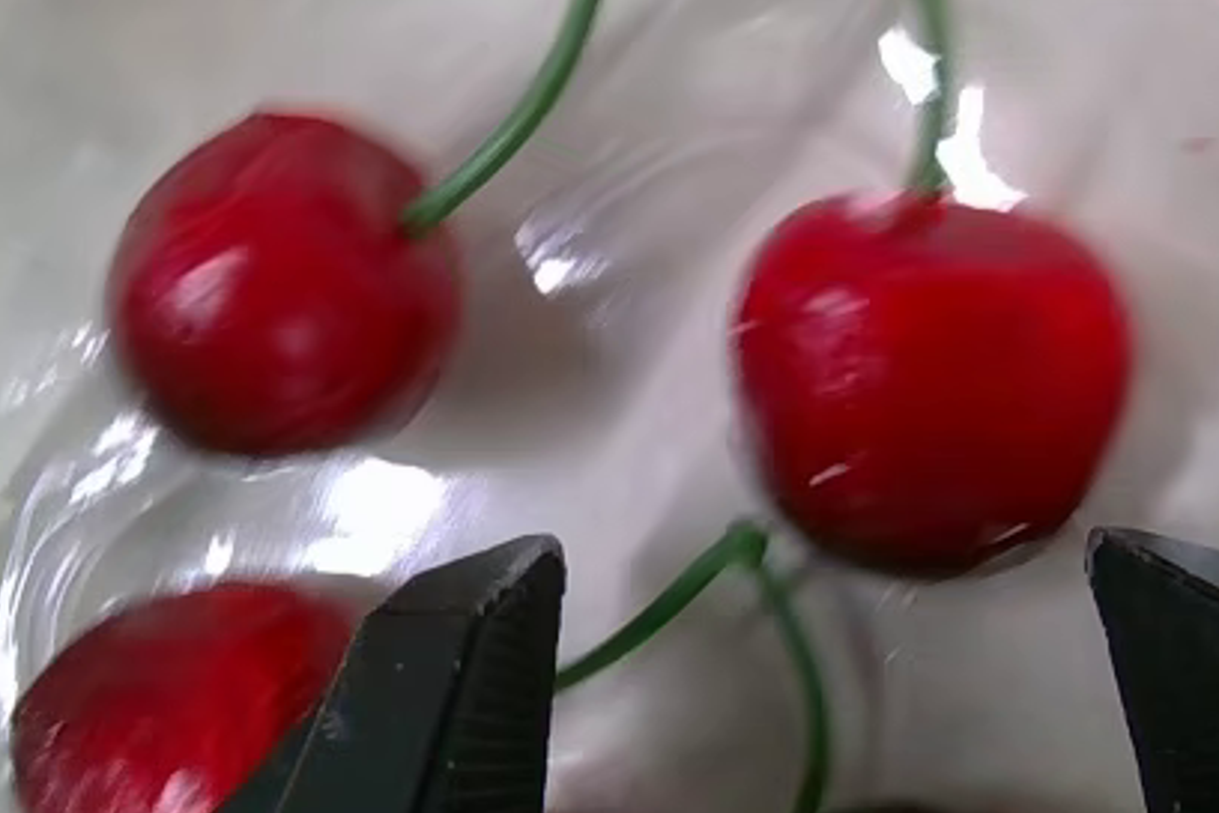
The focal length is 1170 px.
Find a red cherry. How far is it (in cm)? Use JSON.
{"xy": [279, 315], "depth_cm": 9.4}
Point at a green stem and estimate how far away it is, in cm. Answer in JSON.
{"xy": [437, 204], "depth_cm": 10.2}
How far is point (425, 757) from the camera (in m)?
0.066
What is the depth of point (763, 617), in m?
0.109
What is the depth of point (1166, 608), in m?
0.092
